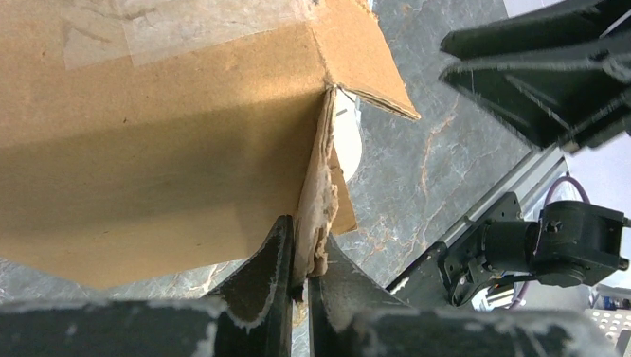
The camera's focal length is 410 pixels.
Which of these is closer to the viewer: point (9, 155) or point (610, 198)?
Point (9, 155)
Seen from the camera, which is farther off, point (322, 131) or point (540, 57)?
Point (540, 57)
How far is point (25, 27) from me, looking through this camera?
Approximately 10.4 centimetres
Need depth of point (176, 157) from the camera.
Approximately 11.8 centimetres
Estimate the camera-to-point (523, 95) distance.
Approximately 23.6 centimetres
